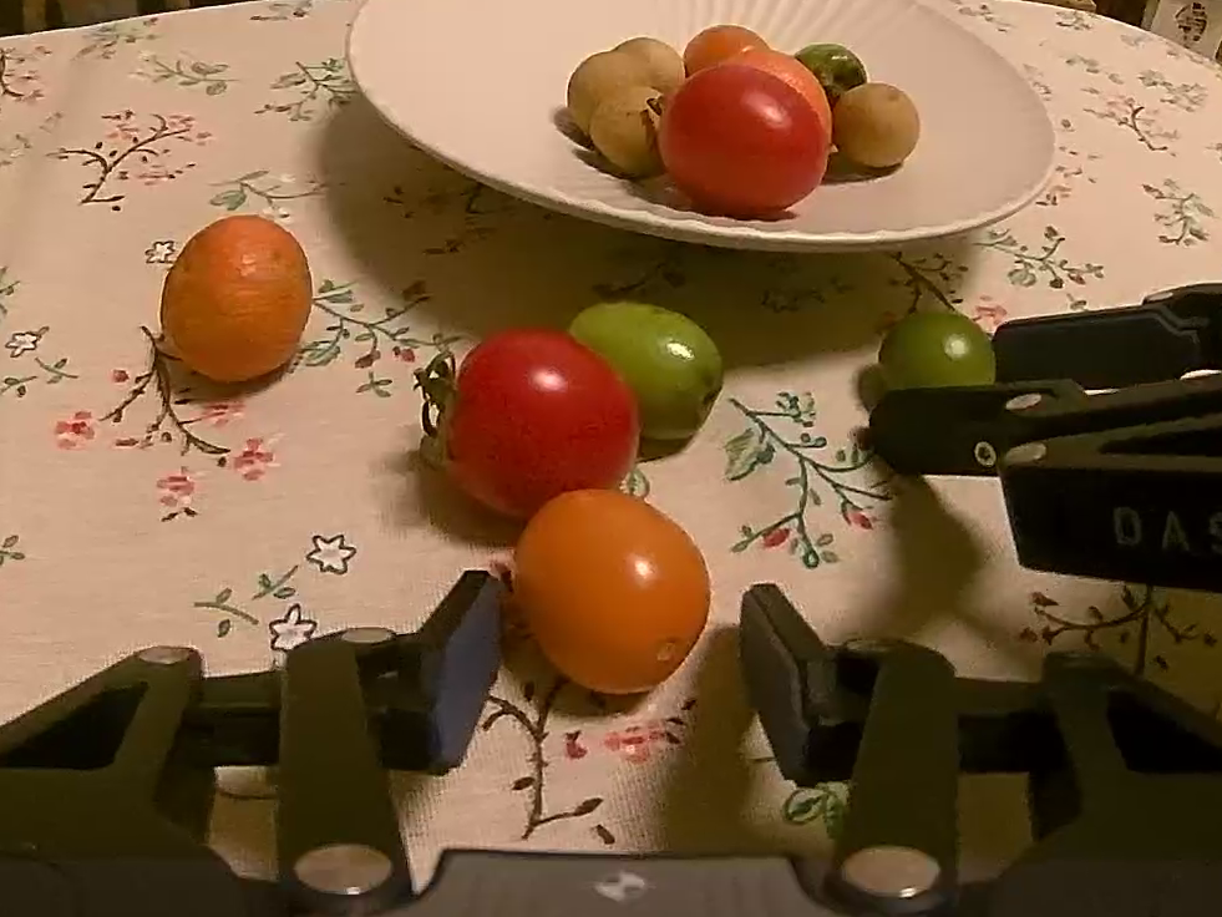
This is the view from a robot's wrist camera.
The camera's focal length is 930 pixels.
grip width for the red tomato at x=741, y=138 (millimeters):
39
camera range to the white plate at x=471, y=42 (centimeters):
28
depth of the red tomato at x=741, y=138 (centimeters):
21
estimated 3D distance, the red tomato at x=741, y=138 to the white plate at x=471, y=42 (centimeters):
11
